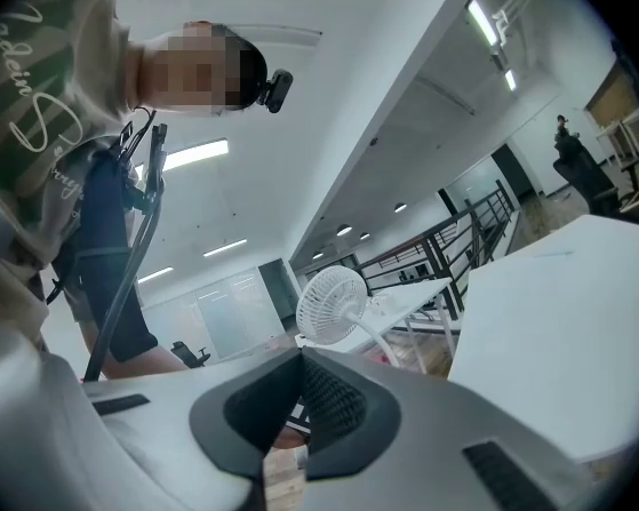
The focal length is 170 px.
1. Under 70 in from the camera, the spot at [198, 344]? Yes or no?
No.
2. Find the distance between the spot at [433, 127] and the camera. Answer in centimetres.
I'd estimate 348.5 cm.
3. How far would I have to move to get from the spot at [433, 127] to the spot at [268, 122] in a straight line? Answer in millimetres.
I get 4183 mm.
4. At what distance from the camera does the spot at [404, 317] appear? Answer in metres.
Approximately 0.634 m.
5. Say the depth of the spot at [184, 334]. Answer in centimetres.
About 386.9 cm from the camera.
